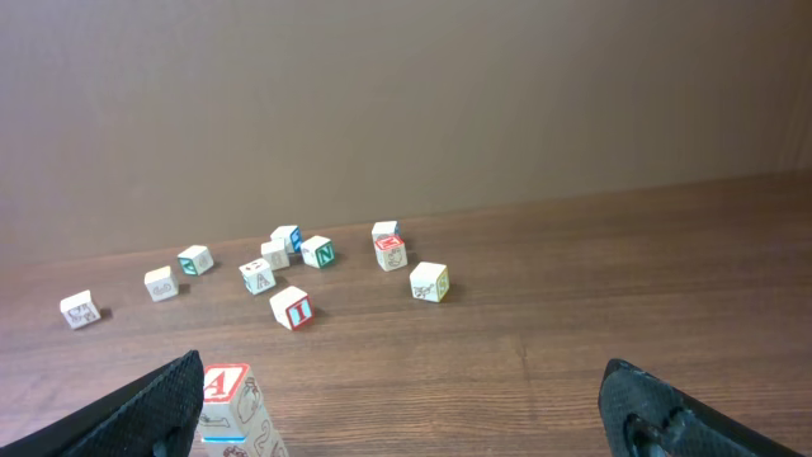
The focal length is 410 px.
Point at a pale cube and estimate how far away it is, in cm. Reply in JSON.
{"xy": [78, 306], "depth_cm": 48.9}
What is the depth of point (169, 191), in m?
0.641
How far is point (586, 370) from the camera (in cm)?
32.4
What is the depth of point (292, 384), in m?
0.359
